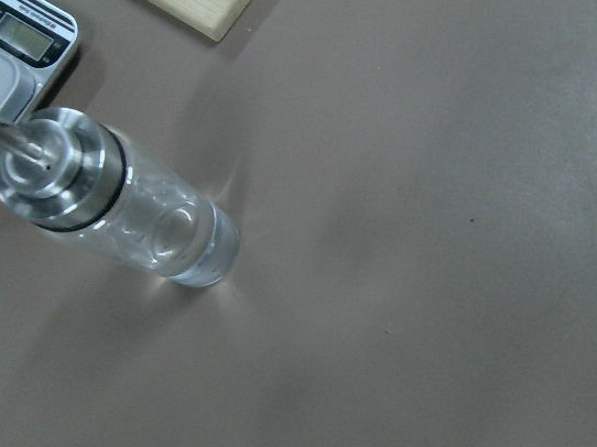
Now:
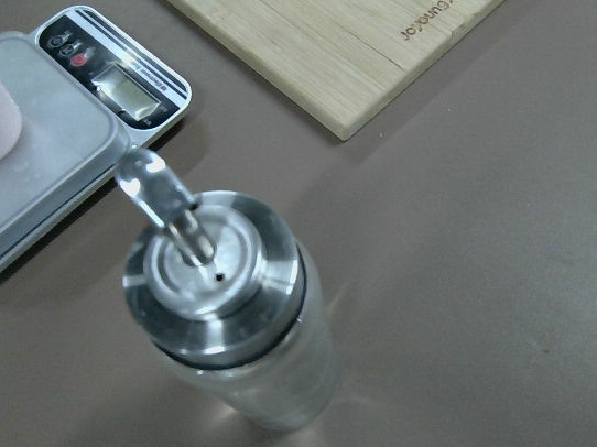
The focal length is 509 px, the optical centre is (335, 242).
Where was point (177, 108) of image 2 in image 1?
[68, 42]
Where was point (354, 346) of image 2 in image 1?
[249, 213]
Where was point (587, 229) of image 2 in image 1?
[429, 80]
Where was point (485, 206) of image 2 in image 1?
[342, 77]
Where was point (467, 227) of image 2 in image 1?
[329, 98]
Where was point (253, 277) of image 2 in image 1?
[71, 161]
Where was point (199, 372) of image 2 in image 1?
[66, 233]
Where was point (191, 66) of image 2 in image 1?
out of view
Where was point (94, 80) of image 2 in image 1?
out of view
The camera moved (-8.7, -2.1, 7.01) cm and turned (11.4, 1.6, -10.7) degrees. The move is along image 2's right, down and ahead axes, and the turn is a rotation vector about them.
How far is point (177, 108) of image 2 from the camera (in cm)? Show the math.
In image 1: (68, 42)
Lens distortion: small
Corrected for the turn = (68, 42) rotated by (-11.4, -1.6, 10.7) degrees = (98, 105)
Disparity in x = 98 - 177 = -79 px
Pixels from centre = 98 - 335 = -237 px
Depth = (focal length * move right - pixels from centre * move ahead) / disparity = (509 * (-8.7) - (-237) * 7.01) / (-79) = (-4428.3 - (-1661.37)) / (-79) = -2766.93 / (-79) = 35.0 cm
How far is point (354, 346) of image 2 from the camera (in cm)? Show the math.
In image 1: (249, 213)
Lens distortion: small
Corrected for the turn = (249, 213) rotated by (-11.4, -1.6, 10.7) degrees = (231, 297)
Disparity in x = 231 - 354 = -123 px
Pixels from centre = 231 - 335 = -104 px
Depth = (focal length * move right - pixels from centre * move ahead) / disparity = (509 * (-8.7) - (-104) * 7.01) / (-123) = (-4428.3 - (-729.04)) / (-123) = -3699.26 / (-123) = 30.1 cm
